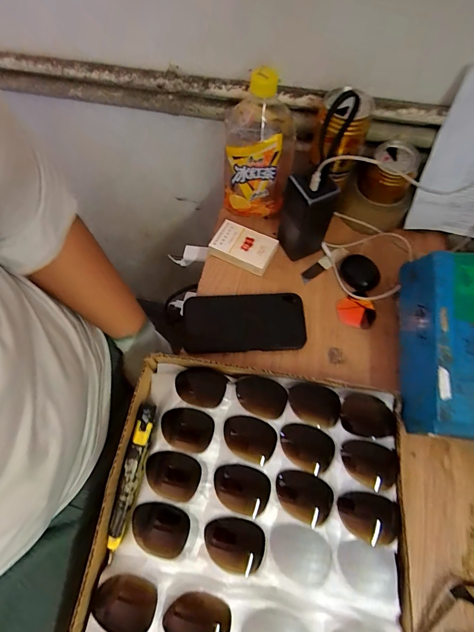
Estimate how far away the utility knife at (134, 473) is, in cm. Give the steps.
Edges: (151, 403), (107, 564)
Real size across the view: about 17.7 cm
Size in pixels = sqrt((151 - 107)^2 + (564 - 403)^2) = 167 px
Focal length: about 350 px
Depth = focal length * real size / size in pixels = 350 * 17.7 / 167 = 37.1 cm
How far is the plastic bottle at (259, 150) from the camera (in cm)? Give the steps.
Edges: (262, 65), (259, 216)
Real size across the view: about 21.0 cm
Size in pixels = sqrt((262 - 259)^2 + (216 - 65)^2) = 151 px
Depth = focal length * real size / size in pixels = 350 * 21.0 / 151 = 48.7 cm
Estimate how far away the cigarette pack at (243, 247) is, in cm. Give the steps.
Edges: (214, 234), (271, 259)
Real size across the view: about 9.4 cm
Size in pixels = sqrt((271 - 214)^2 + (259 - 234)^2) = 62 px
Depth = focal length * real size / size in pixels = 350 * 9.4 / 62 = 53.1 cm
